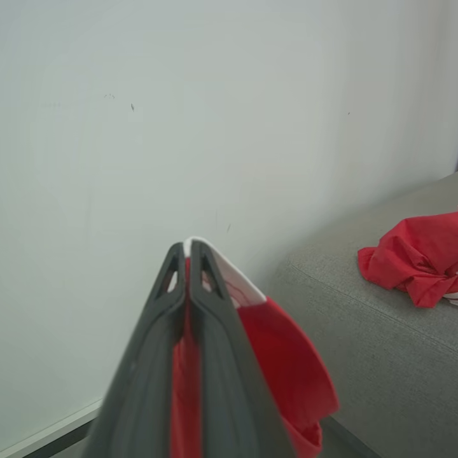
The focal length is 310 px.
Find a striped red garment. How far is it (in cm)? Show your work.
Location: (438, 254)
Edges: (432, 215), (446, 295)
Apparent size = sqrt((446 - 432)^2 + (295 - 215)^2) = 81 px
True size: about 10.9 cm
Depth = focal length * true size / apparent size = 310 * 10.9 / 81 = 41.7 cm
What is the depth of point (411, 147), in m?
0.98
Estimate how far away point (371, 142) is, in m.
0.83
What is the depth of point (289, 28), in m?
0.55
